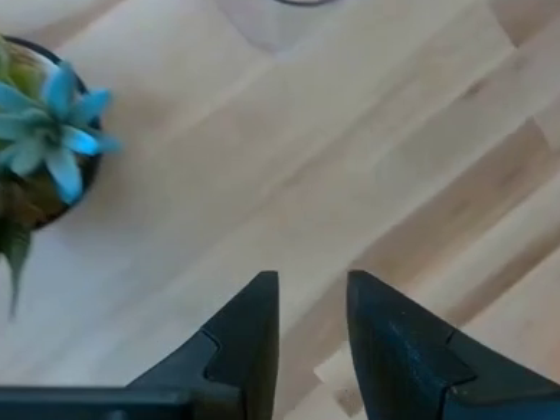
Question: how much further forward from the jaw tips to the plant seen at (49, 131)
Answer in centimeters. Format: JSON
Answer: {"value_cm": 11.2}

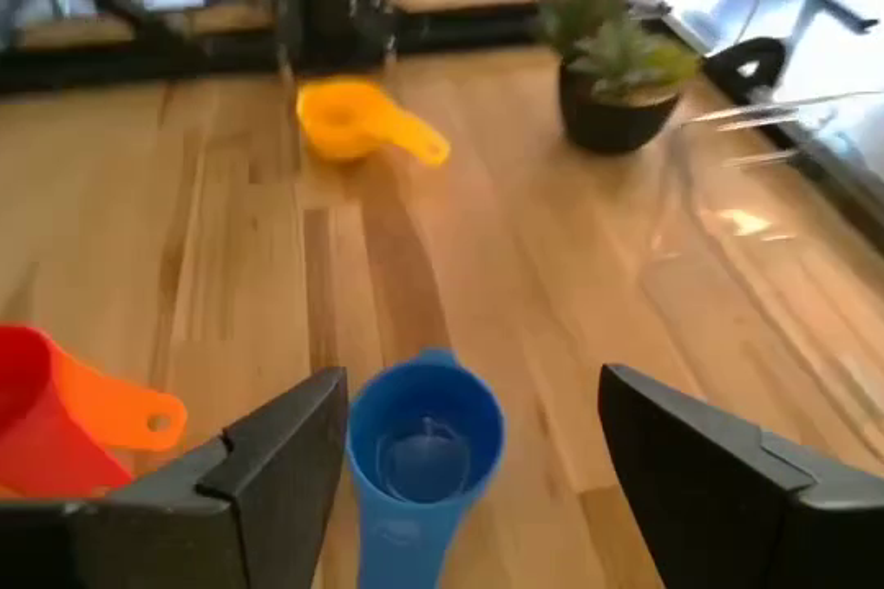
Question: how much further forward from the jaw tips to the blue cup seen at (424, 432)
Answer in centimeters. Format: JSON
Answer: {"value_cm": 15.2}

